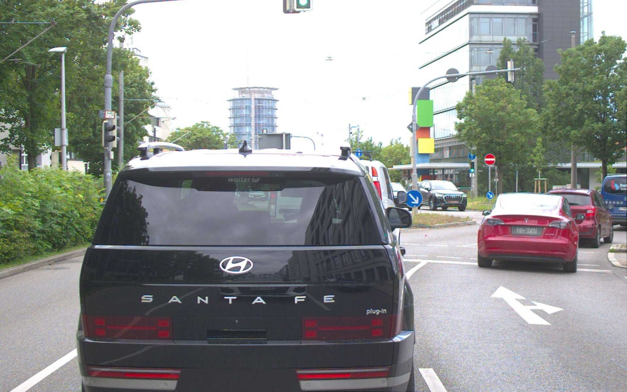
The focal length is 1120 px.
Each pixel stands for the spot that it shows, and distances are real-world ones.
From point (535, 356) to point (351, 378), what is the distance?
4888mm

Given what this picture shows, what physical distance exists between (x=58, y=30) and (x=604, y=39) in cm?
3798

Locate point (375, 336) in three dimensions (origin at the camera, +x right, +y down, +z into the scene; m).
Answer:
(0.31, 0.69, 5.40)

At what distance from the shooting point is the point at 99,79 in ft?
204

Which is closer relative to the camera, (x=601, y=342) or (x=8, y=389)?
(x=8, y=389)

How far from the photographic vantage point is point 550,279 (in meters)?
18.9

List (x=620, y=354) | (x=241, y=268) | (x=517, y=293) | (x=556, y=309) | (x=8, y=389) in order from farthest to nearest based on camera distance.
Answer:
(x=517, y=293)
(x=556, y=309)
(x=620, y=354)
(x=8, y=389)
(x=241, y=268)

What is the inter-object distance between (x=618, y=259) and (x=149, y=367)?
2007 cm

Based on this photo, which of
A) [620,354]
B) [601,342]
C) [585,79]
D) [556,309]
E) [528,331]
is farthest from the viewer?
[585,79]

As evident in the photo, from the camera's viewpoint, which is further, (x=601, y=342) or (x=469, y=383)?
(x=601, y=342)

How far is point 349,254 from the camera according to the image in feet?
18.0

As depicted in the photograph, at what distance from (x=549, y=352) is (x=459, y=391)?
87.5 inches

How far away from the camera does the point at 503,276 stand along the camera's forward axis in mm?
19388

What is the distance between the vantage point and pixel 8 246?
19.0m

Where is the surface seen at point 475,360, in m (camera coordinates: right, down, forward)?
(1.44, 1.46, 9.78)

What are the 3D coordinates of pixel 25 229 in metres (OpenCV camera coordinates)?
(-5.08, 0.66, 19.86)

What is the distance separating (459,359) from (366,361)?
4361mm

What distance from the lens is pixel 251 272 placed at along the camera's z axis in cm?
537

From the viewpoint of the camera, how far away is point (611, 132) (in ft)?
204

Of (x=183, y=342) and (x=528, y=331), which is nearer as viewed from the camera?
(x=183, y=342)

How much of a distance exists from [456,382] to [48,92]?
135 feet

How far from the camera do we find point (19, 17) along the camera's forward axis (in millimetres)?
40089

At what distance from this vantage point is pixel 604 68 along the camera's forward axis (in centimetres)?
6514
